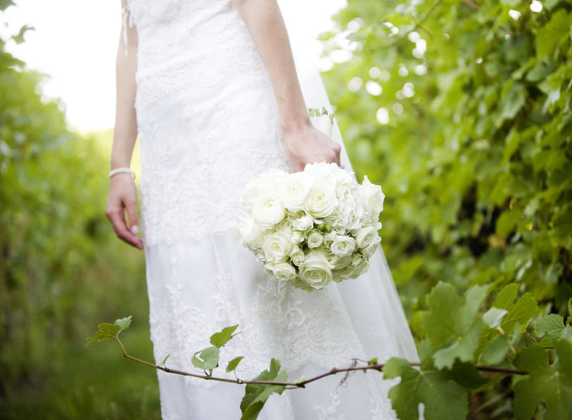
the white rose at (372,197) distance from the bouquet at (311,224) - 0.12 metres
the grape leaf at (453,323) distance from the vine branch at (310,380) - 0.21 metres
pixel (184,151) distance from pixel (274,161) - 0.18 metres
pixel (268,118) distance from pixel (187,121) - 0.16 metres
